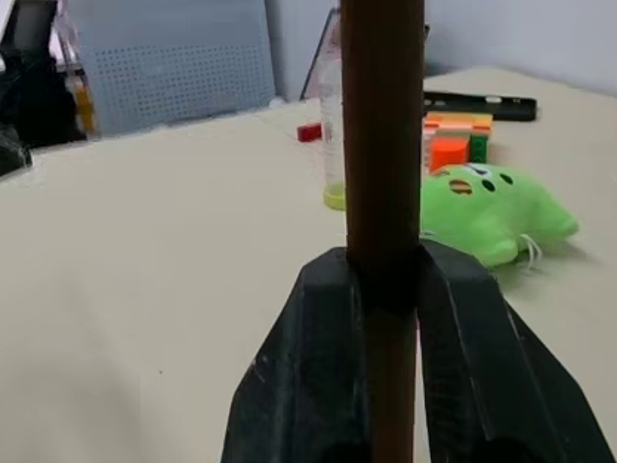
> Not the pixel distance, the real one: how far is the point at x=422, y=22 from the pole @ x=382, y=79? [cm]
Around 1.0 cm.
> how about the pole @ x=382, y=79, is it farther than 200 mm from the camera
no
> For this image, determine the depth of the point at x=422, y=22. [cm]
8.1 cm, roughly.
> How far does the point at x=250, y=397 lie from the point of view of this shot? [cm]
6.7 cm.
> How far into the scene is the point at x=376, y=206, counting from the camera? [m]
Roughly 0.089 m.
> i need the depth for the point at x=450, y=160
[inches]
Somewhere near 19.3 in.
